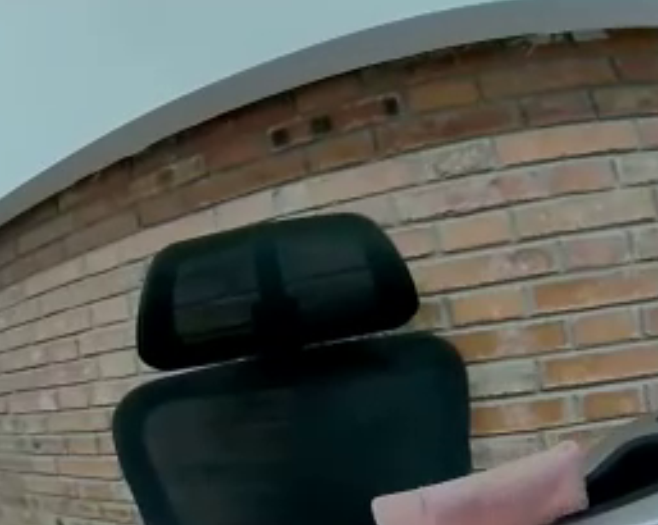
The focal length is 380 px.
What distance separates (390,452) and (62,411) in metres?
0.846

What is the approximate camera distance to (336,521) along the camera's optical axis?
0.453m

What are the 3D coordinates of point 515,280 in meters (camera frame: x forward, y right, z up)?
(0.590, 0.296, -0.020)

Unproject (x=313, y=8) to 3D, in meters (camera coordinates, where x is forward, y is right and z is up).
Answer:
(0.554, -0.016, 0.386)

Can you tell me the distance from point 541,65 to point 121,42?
0.743 meters

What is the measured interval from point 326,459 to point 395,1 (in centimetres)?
66.1

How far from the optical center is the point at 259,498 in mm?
457

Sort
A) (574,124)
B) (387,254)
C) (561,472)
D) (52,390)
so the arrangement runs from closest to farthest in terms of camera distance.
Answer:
1. (561,472)
2. (387,254)
3. (574,124)
4. (52,390)

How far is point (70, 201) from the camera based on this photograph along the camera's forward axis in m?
0.847

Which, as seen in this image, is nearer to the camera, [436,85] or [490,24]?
[490,24]

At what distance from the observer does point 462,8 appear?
50.4 cm

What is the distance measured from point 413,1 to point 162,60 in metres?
0.413

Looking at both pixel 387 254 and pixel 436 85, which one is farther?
pixel 436 85

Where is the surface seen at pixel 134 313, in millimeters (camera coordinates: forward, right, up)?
(766, -421, -100)

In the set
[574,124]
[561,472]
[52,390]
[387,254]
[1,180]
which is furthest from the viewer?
[52,390]

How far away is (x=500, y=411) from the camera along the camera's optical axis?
57.0 centimetres

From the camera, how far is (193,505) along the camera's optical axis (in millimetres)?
440

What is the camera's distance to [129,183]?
80.0 centimetres

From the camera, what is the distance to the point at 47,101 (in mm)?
699

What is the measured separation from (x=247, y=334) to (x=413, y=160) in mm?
396

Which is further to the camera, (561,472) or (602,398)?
(602,398)

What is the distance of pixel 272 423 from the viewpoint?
20.09 inches

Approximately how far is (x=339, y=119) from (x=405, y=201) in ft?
0.629
